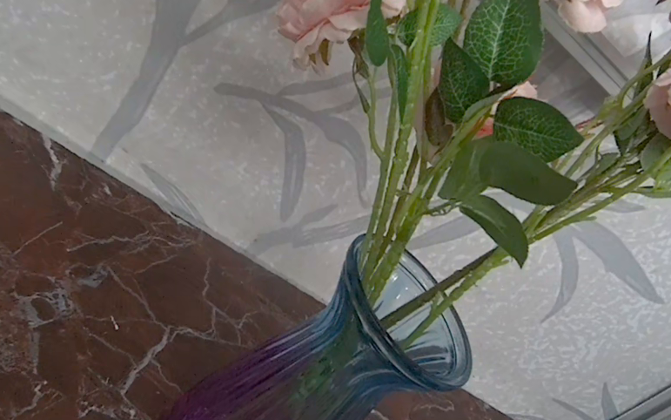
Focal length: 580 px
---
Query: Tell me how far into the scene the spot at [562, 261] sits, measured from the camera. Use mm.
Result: About 747 millimetres from the camera.
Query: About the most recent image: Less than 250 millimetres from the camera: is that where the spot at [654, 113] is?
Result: no
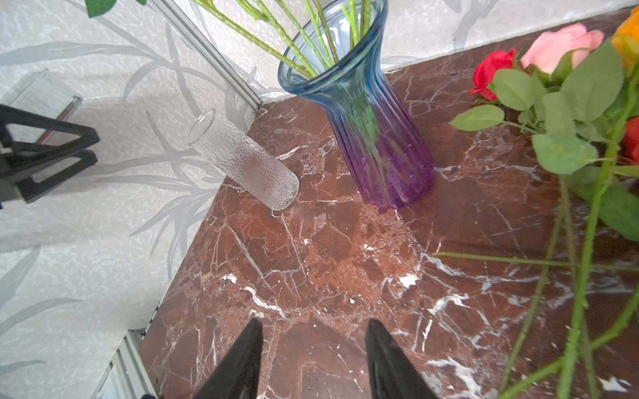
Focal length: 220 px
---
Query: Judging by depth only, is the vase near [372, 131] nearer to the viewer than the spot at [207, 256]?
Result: yes
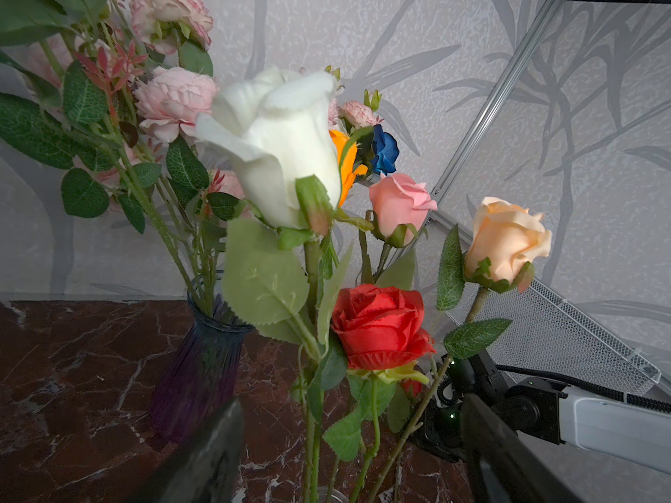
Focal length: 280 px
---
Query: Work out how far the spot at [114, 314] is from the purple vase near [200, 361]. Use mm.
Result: Just about 277 millimetres.
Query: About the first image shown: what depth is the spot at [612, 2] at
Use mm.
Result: 260 millimetres.
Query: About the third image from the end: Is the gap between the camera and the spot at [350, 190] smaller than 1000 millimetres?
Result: yes
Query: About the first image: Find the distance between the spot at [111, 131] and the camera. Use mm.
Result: The spot at [111, 131] sits about 592 millimetres away.
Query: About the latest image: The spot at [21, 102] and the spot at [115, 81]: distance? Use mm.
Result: Approximately 50 millimetres.
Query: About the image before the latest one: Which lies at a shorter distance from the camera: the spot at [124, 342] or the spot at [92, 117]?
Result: The spot at [92, 117] is in front.
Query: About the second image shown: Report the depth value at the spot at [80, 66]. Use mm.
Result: Somewhere near 481 millimetres.
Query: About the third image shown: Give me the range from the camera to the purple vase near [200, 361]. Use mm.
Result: The purple vase near [200, 361] sits about 367 millimetres away.
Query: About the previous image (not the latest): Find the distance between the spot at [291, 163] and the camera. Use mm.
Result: Somewhere near 510 millimetres.
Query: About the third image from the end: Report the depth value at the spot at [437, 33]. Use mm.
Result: It's roughly 263 millimetres from the lens.
